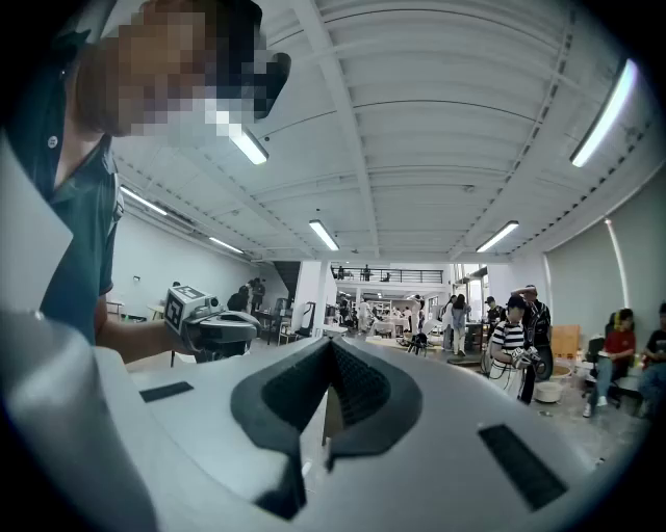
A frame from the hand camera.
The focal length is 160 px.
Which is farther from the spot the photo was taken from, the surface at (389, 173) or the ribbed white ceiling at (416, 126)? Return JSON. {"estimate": "surface at (389, 173)"}
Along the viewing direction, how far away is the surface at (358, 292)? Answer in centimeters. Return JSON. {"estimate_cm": 572.2}
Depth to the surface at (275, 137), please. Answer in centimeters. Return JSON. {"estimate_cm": 128.4}
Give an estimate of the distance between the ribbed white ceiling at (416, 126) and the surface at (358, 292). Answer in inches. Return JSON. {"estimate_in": 208.0}
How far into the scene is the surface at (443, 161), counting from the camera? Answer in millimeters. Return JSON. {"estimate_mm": 1281}
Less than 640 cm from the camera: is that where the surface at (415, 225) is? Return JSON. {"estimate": true}
